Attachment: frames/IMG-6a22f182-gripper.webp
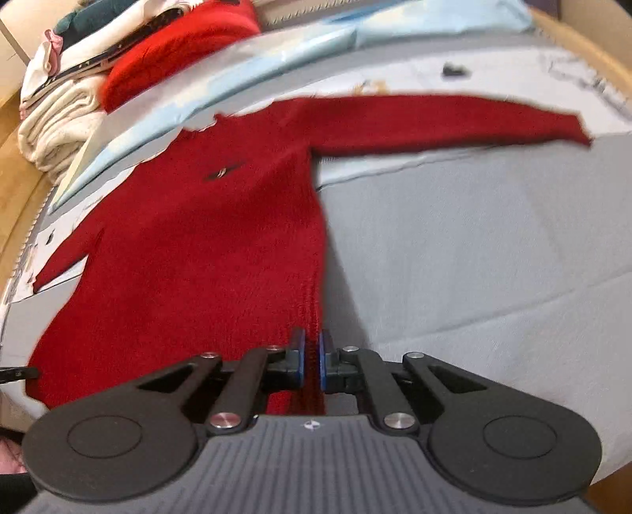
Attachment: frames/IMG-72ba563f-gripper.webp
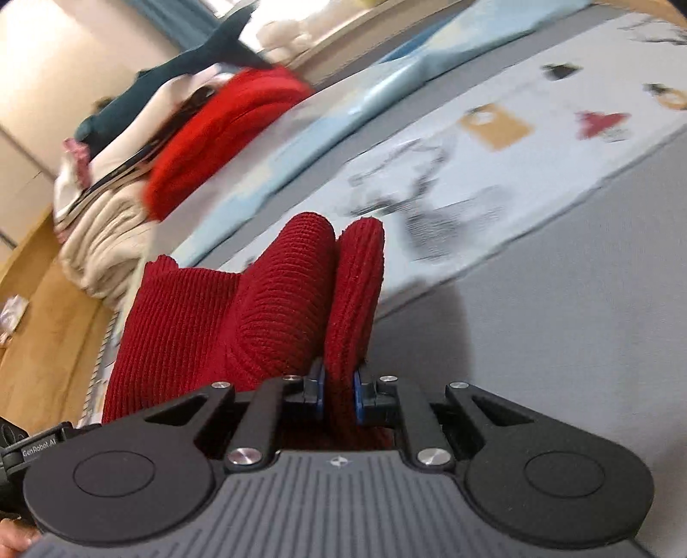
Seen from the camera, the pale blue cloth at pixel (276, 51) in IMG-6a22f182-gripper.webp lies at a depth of 66.8 cm.
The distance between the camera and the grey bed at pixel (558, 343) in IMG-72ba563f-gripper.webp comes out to 19.0 cm.
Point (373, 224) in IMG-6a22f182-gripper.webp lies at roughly 33.1 cm from the camera.
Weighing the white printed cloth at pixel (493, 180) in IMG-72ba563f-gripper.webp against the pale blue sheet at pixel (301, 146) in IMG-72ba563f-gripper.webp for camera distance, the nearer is the white printed cloth.
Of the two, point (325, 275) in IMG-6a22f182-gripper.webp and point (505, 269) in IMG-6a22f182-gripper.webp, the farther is point (325, 275) in IMG-6a22f182-gripper.webp.
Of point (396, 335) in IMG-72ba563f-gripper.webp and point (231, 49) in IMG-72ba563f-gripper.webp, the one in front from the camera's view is point (396, 335) in IMG-72ba563f-gripper.webp.
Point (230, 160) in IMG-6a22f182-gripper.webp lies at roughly 46.4 cm from the camera.
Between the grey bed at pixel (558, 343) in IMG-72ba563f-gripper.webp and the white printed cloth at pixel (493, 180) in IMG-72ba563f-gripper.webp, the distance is 19.6 cm.
